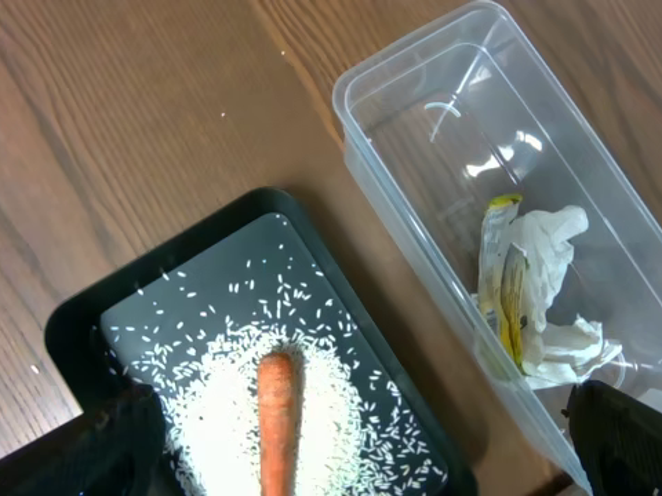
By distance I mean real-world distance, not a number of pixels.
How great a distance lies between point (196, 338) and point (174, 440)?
73 millimetres

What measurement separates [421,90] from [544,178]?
0.117 m

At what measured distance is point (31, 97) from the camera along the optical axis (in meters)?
0.359

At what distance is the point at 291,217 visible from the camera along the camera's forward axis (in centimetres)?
34.9

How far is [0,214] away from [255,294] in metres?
0.197

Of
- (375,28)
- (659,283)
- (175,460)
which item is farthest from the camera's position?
(375,28)

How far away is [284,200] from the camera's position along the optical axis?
1.133ft

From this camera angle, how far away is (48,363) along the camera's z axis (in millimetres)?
333

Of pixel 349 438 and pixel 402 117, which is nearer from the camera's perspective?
pixel 349 438

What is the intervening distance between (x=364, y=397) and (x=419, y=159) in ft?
0.637

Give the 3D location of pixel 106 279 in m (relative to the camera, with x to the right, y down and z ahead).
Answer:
(-0.159, 0.022, 0.330)

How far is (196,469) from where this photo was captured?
326 mm

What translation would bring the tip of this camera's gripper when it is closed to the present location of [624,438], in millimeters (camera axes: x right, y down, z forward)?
(41, -3, -27)

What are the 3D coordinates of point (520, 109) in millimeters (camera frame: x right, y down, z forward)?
(137, -100, 313)

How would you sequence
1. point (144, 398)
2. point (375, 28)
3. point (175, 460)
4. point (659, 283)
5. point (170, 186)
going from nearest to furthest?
point (144, 398) < point (659, 283) < point (175, 460) < point (170, 186) < point (375, 28)

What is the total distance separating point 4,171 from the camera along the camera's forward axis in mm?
351

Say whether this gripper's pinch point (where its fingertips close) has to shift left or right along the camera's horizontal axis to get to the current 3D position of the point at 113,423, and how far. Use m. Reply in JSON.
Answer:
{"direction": "left", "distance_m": 0.045}

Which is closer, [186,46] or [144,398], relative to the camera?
[144,398]

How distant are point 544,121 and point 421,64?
9.4cm

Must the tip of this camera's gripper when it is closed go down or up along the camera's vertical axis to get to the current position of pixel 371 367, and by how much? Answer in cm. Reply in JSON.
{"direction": "down", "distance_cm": 5.7}

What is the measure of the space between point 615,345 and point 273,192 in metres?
0.276

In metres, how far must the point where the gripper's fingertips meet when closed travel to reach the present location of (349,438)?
0.262

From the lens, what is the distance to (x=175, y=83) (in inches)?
14.38

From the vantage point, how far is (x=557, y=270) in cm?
30.4

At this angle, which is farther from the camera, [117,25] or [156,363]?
[117,25]

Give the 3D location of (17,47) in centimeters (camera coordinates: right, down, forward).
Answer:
(-24.3, -15.6, 36.4)

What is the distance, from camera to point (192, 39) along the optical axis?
0.371 m
